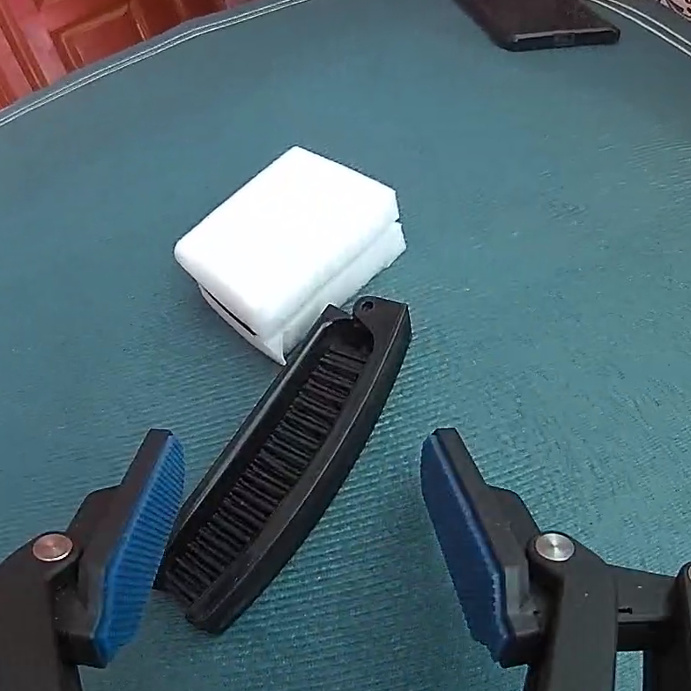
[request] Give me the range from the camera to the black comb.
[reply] 13.1 cm
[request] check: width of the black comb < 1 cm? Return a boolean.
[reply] false
